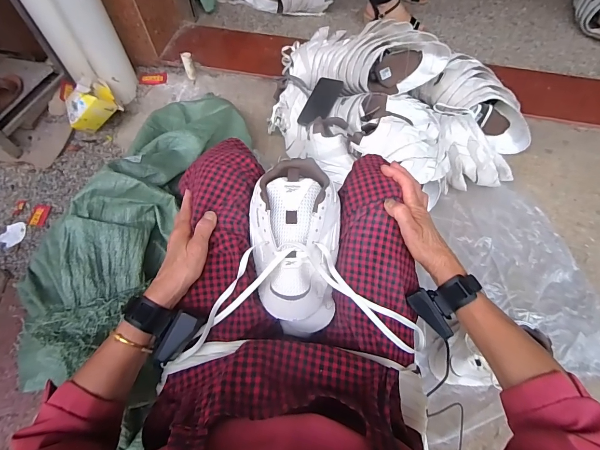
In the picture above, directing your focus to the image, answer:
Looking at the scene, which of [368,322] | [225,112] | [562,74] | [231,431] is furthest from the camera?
[562,74]

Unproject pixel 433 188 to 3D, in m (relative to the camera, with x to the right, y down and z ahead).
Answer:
(0.334, -0.091, 0.837)

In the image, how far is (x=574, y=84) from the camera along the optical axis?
105.1 centimetres

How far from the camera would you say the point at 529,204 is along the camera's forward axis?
88.5 cm

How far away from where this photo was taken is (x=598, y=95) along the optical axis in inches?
40.99

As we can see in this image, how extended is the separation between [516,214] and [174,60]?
3.795ft

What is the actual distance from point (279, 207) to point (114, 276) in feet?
1.00

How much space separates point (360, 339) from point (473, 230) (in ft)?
1.98

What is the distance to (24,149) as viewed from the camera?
1.04m

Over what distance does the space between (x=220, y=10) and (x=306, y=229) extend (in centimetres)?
117.2

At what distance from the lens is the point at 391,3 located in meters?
1.10

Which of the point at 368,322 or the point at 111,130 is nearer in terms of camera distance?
the point at 368,322

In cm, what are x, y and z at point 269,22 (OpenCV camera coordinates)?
(-11.2, -74.5, 123.3)

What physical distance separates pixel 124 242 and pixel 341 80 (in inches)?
27.22

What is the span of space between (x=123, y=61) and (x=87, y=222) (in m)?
0.75

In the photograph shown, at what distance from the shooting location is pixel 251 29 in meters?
1.21

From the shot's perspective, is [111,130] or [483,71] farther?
[111,130]

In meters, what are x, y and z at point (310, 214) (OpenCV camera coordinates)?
(0.015, -0.014, 0.451)

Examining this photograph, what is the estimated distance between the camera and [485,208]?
2.971ft

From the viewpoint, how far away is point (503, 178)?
89.8 centimetres

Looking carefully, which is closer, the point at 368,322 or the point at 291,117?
the point at 368,322

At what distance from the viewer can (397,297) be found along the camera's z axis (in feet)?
1.49

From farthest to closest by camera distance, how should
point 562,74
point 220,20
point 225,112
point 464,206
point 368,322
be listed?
point 220,20 > point 562,74 > point 464,206 > point 225,112 > point 368,322
